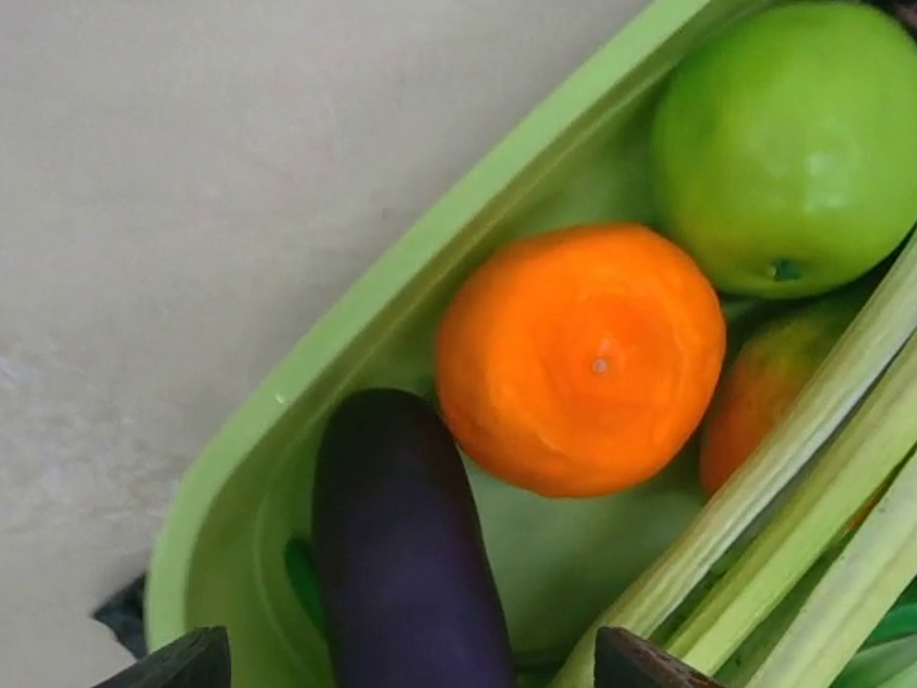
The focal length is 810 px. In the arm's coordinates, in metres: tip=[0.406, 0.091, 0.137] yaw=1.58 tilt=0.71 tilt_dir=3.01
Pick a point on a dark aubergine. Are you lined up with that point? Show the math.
Dark aubergine: pixel (411, 607)
Spot straight below the gripper: (381, 573)
Offset right in the image ≈ 0.007 m
Offset up in the image ≈ -0.008 m
Image right, in the arm's axes = (cos(yaw), sin(yaw)) = (cos(1.58), sin(1.58)) = (-0.009, 1.000)
Image up, in the arm's axes = (-sin(yaw), cos(yaw)) = (-1.000, -0.009)
Move = offset right × image right + offset up × image up = 0.007 × (-0.009, 1.000) + (-0.008) × (-1.000, -0.009) = (0.008, 0.007) m
New position = tip + move = (0.406, 0.091) + (0.008, 0.007) = (0.414, 0.098) m
Length of the move = √(0.008² + 0.007²) = 0.011 m
Lined up (within 0.02 m)? 0.011 < 0.02, so yes
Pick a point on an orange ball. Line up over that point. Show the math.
Orange ball: pixel (579, 335)
Spot straight below the gripper: (381, 573)
Offset right in the image ≈ 0.052 m
Offset up in the image ≈ 0.062 m
Image right, in the arm's axes = (cos(yaw), sin(yaw)) = (cos(1.58), sin(1.58)) = (-0.009, 1.000)
Image up, in the arm's axes = (-sin(yaw), cos(yaw)) = (-1.000, -0.009)
Move = offset right × image right + offset up × image up = 0.052 × (-0.009, 1.000) + 0.062 × (-1.000, -0.009) = (-0.062, 0.051) m
New position = tip + move = (0.406, 0.091) + (-0.062, 0.051) = (0.344, 0.142) m
Length of the move = √((-0.062)² + 0.051²) = 0.080 m
Lined up before moving (within 0.02 m)? 0.080 ≥ 0.02, so no
